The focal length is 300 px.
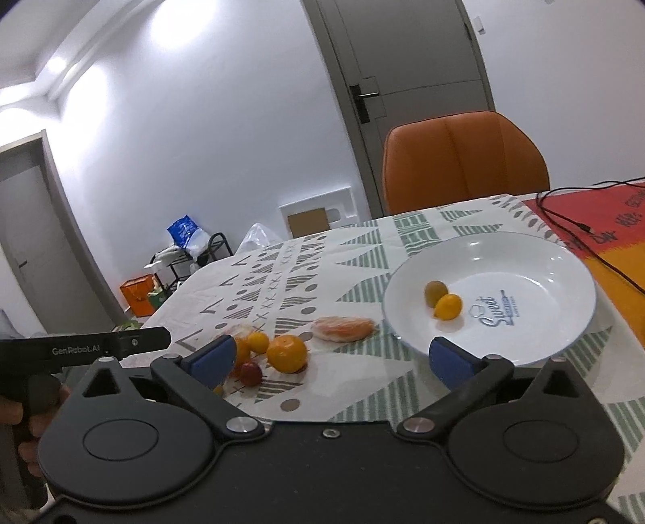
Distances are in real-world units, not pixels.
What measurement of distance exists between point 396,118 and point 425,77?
30.4cm

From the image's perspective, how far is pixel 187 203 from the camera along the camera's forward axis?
1.929 meters

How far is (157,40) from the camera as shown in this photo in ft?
4.469

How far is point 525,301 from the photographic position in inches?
9.81

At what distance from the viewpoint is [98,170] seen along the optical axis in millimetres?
1865

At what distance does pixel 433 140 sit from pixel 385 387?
2.296 feet

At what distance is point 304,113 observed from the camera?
1.570 metres

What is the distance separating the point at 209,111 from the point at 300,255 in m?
1.608

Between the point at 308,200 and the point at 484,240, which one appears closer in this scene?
the point at 484,240

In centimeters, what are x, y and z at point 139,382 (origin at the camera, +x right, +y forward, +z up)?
(-5.7, 7.2, -3.5)

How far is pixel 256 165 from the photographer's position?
5.747ft

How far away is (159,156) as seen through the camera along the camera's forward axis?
177.8 centimetres

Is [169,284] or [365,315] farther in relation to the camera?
[169,284]

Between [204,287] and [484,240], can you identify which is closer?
[484,240]

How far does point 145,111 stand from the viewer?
63.77 inches

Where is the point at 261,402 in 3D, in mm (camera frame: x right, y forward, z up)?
(-65, 253, -126)

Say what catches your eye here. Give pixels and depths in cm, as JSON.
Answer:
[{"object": "greenish fruit", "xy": [435, 292], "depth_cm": 28.5}, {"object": "white bowl", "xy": [524, 258], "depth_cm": 28.0}]

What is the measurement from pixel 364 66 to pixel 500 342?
1657mm
